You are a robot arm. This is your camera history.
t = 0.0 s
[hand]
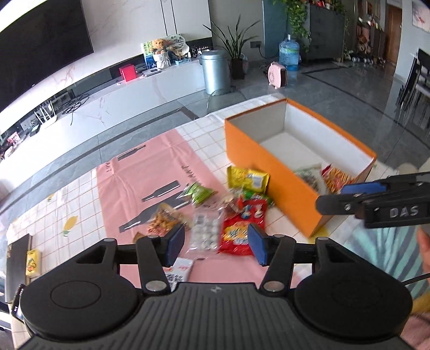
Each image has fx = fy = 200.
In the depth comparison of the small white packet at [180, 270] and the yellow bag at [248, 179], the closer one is the small white packet.
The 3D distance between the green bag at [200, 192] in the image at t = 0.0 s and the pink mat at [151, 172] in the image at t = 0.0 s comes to 0.186 metres.
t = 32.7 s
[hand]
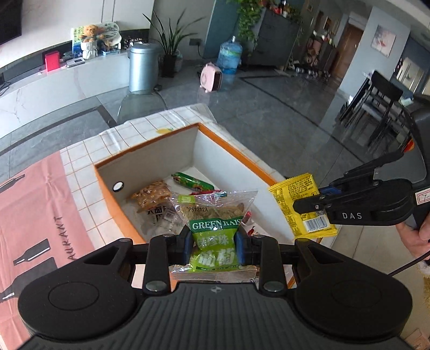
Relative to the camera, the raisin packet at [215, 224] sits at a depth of 0.134 metres.
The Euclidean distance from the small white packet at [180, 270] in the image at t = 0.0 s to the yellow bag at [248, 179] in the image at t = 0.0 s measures 0.218 metres.
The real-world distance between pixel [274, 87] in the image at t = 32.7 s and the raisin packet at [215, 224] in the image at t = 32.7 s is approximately 2.510 metres.
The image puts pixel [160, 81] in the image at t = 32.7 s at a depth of 1.655 metres.
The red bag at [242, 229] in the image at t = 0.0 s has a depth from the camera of 0.349 metres.
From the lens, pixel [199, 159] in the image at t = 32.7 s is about 0.418 metres away.
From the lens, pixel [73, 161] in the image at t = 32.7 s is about 0.374 metres away.
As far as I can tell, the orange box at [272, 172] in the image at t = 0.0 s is 0.364 metres from the camera.
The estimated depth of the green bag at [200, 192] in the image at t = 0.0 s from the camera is 0.394 metres.
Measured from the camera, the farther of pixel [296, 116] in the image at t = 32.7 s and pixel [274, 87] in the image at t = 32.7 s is pixel [274, 87] in the image at t = 32.7 s.
